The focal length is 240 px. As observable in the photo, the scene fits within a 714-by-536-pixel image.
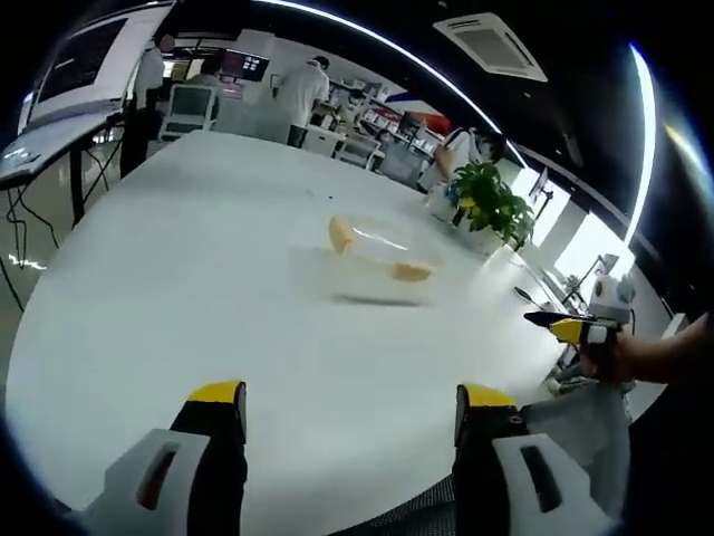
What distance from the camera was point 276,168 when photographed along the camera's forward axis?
1.995 feet

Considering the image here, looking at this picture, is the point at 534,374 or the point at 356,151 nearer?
the point at 534,374

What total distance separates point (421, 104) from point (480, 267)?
5.062 metres

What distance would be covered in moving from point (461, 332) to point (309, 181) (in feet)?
1.759

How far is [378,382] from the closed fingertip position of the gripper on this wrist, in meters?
0.114

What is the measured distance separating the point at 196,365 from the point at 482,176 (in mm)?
934

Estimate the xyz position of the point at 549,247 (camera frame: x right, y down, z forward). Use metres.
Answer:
(4.074, -0.590, 3.660)

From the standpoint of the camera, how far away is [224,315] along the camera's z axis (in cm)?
20.3

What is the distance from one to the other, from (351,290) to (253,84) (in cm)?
329.6

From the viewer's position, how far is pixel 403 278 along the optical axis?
29.8cm

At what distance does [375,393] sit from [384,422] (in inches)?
1.24

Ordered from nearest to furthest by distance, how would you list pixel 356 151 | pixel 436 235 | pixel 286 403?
pixel 286 403 < pixel 436 235 < pixel 356 151

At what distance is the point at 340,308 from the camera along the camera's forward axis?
282 millimetres

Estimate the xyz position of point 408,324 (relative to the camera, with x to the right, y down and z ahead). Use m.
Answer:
(0.074, 0.066, 0.312)

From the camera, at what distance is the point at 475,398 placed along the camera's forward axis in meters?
0.084

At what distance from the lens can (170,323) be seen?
0.539 feet

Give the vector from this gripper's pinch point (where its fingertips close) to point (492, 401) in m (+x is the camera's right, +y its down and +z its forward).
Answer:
(0.061, 0.003, -0.047)

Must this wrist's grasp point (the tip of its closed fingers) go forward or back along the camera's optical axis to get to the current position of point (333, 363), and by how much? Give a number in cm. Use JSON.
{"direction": "forward", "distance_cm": 9.3}

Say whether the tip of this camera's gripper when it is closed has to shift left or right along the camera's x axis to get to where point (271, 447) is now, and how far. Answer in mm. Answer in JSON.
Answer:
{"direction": "left", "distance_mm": 58}

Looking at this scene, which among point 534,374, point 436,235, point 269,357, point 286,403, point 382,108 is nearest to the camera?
point 286,403

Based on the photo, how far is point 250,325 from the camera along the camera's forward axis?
0.684 ft

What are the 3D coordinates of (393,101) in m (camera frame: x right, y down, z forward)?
(0.841, -3.785, 4.057)

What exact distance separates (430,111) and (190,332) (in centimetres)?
558.3

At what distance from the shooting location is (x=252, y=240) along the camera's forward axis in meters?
0.309

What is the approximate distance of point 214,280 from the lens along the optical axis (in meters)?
0.228

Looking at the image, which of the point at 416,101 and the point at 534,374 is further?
the point at 416,101

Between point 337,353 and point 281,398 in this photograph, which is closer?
point 281,398
